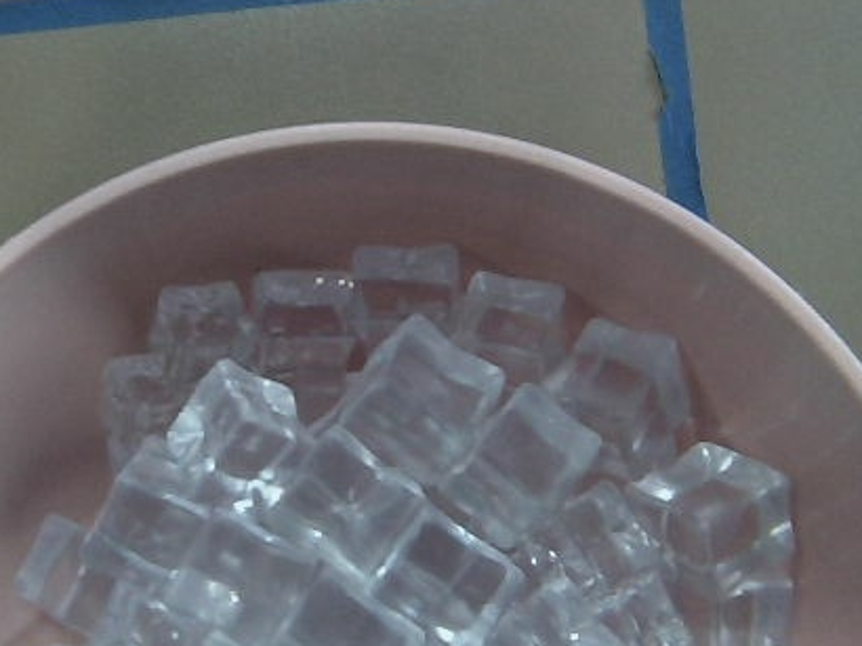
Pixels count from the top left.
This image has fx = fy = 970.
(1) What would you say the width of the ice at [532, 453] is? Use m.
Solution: 0.030
